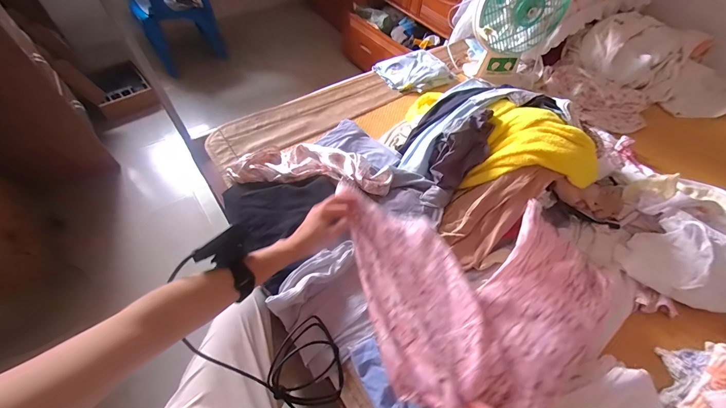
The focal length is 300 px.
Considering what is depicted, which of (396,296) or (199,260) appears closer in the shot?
(199,260)

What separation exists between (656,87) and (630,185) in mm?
584

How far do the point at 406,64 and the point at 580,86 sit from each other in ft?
2.04

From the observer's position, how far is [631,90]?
3.362 feet

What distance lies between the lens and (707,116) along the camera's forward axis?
3.372 feet

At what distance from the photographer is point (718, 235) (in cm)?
67.3

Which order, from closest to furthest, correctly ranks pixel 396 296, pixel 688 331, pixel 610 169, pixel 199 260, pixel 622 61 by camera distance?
pixel 199 260, pixel 396 296, pixel 688 331, pixel 610 169, pixel 622 61

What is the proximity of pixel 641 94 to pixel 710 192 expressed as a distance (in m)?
0.40

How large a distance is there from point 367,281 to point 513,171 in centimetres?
43.2

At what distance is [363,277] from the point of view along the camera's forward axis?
0.45 metres

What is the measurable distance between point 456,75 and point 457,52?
0.518 ft

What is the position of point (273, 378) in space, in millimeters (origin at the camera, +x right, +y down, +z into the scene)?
(-149, 292, 508)

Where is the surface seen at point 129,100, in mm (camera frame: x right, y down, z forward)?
(-1204, -534, 1571)

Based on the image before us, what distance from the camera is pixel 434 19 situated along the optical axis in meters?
1.53

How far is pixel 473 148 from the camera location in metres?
0.72

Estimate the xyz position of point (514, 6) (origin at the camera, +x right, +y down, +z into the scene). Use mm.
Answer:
(462, -604, 931)

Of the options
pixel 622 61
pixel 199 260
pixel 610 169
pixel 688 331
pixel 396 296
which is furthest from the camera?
pixel 622 61

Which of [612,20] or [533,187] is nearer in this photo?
[533,187]

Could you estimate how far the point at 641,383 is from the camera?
49.8 centimetres

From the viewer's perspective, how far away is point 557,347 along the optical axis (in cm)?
48.9

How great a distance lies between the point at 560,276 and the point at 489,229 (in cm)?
16.1

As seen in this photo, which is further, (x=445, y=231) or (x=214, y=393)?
(x=445, y=231)

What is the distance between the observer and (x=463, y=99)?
30.83 inches
